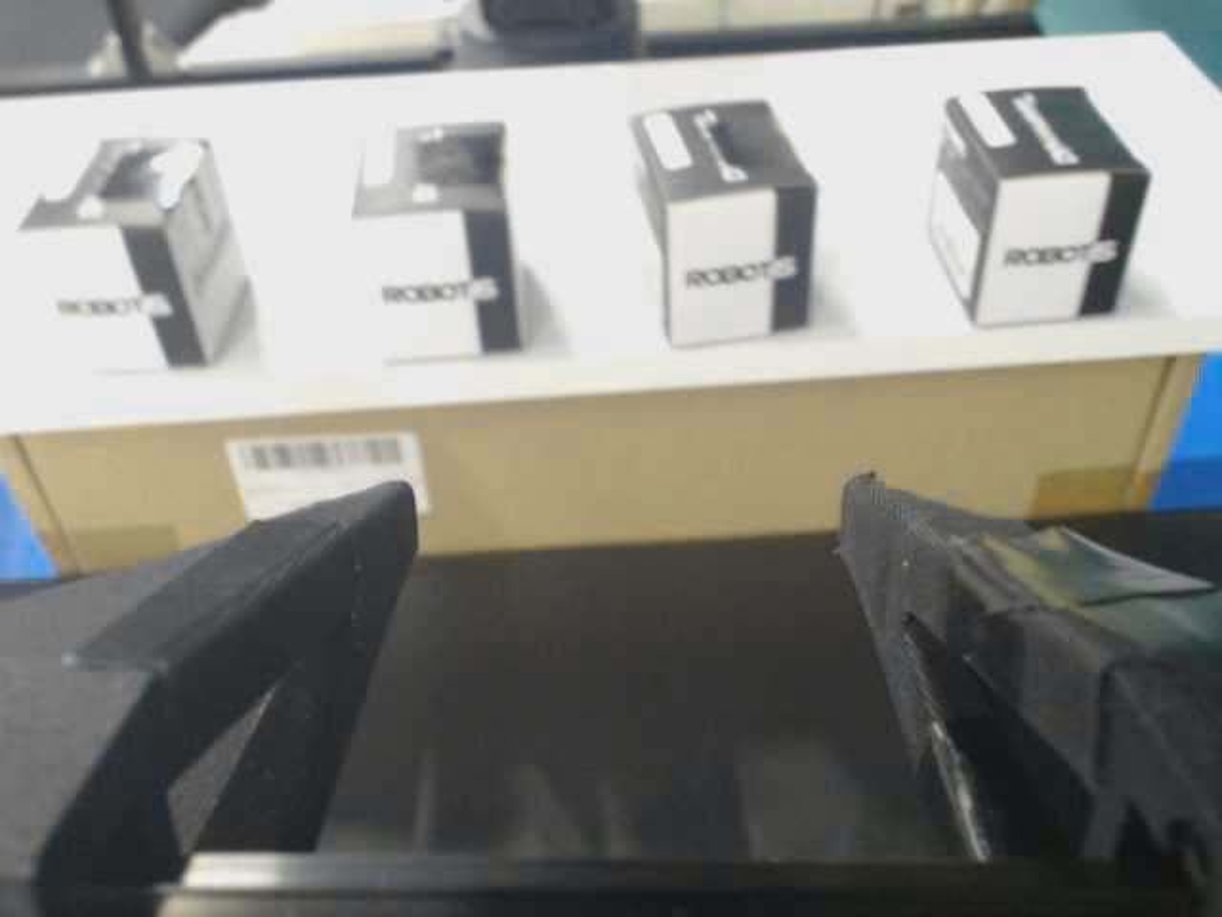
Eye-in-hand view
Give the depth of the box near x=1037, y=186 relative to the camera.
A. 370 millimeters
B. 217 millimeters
A. 370 millimeters
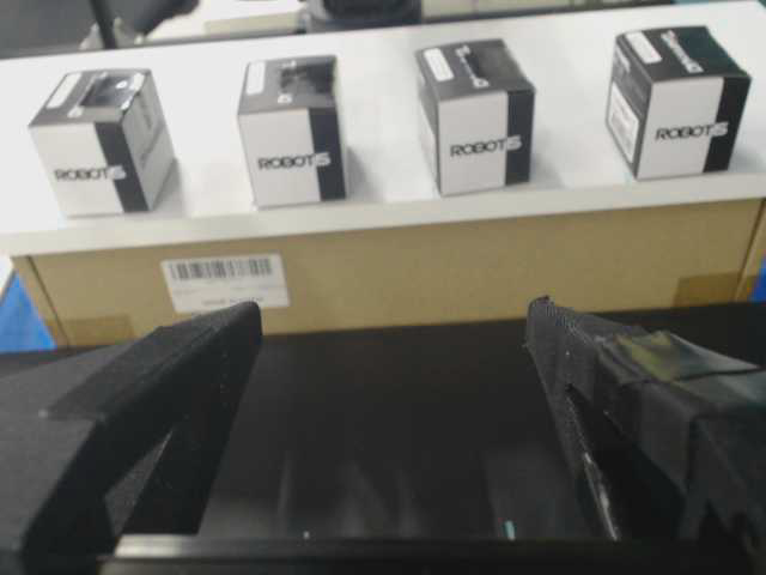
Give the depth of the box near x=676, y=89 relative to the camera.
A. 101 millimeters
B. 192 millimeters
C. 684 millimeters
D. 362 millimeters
D. 362 millimeters
